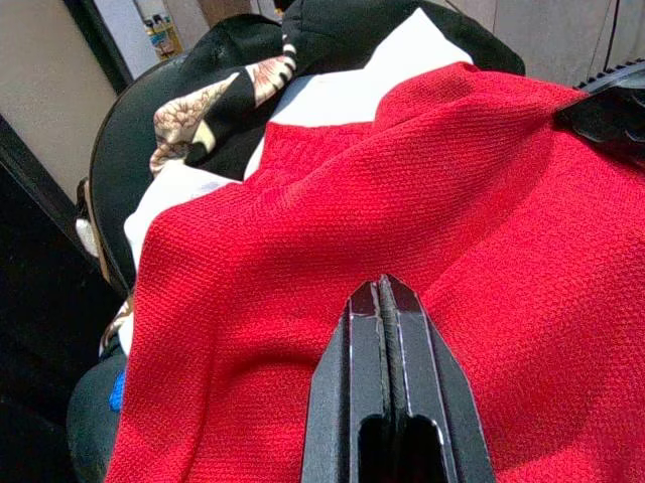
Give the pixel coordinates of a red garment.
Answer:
(303, 201)
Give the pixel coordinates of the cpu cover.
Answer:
Not found
